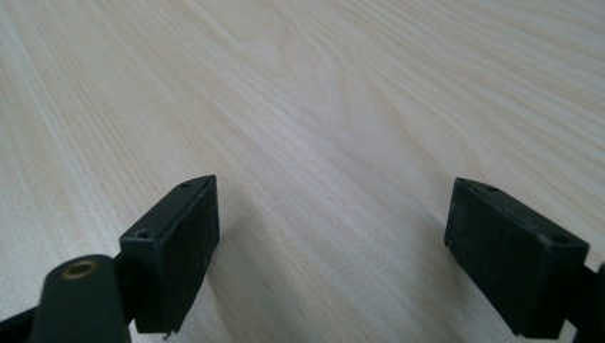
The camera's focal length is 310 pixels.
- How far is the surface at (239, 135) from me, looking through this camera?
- 127 millimetres
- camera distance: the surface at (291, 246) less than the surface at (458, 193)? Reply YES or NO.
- NO
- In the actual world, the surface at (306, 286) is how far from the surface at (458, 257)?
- 46 millimetres
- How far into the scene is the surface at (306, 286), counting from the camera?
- 98 millimetres
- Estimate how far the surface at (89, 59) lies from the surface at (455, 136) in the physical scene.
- 172 millimetres
